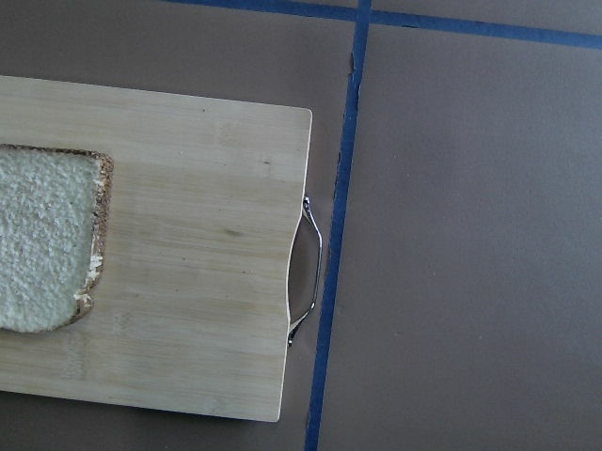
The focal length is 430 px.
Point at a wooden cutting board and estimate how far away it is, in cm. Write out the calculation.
Position in the image: (182, 334)
Endpoints: (122, 404), (156, 93)
Size in pixels = sqrt((156 - 122)^2 + (404 - 93)^2) = 313 px
Real size ≈ 24.7 cm
Distance = focal length * real size / size in pixels = 430 * 24.7 / 313 = 33.9 cm
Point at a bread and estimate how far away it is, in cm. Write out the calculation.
Position in the image: (55, 190)
Endpoints: (56, 148), (56, 328)
Size in pixels = 328 - 148 = 180 px
Real size ≈ 13.9 cm
Distance = focal length * real size / size in pixels = 430 * 13.9 / 180 = 33.2 cm
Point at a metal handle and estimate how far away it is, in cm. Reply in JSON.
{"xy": [308, 215], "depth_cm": 34.7}
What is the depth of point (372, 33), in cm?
34.4
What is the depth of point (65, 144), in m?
0.337
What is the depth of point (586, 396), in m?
0.353
